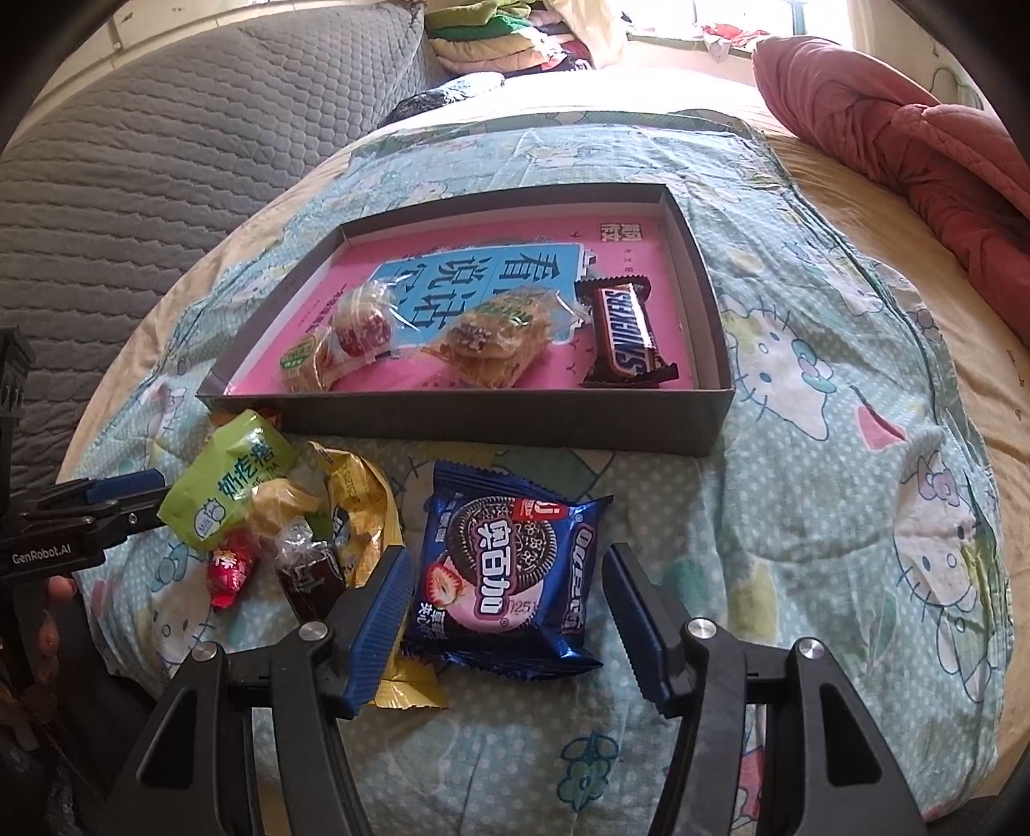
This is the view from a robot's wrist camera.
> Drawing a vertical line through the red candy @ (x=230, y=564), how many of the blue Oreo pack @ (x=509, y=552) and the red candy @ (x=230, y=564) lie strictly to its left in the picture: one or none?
None.
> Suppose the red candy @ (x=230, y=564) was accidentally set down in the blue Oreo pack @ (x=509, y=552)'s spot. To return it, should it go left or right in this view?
Left.
